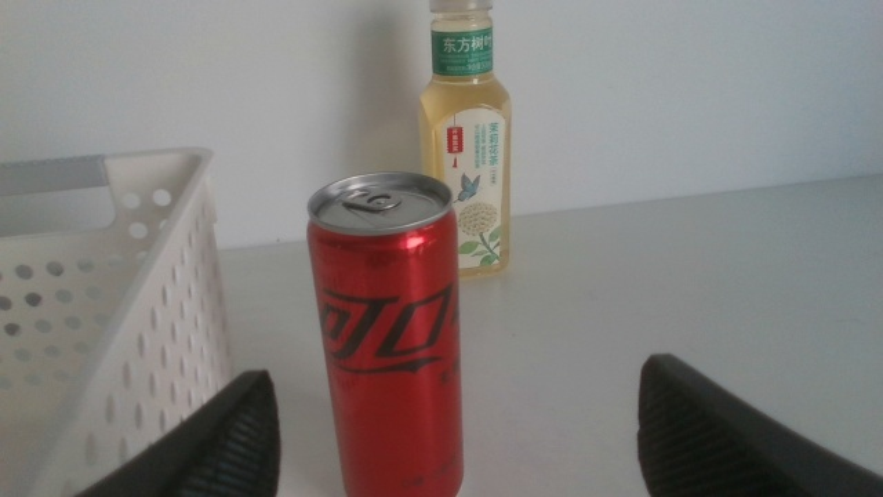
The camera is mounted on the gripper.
(1) Give me the fingertip distance to the white perforated dustbin. Tell me briefly.
Solution: approx 0.304 metres
(2) Figure out whether the slim red soda can lies left or right of the hand. Tell me briefly.
Solution: I'd say left.
(3) How far does the arm still need to advance before the fingertips are even with the slim red soda can? Tell me briefly.
Solution: It's 0.104 metres.
(4) For alignment with the yellow tea bottle, would you move the gripper left or right? Tell me briefly.
Solution: Looks like right.
(5) Given the gripper's current pointing direction, how far ahead of the fingertips is the yellow tea bottle? Tell me briefly.
Solution: Roughly 0.318 metres ahead of the tips.
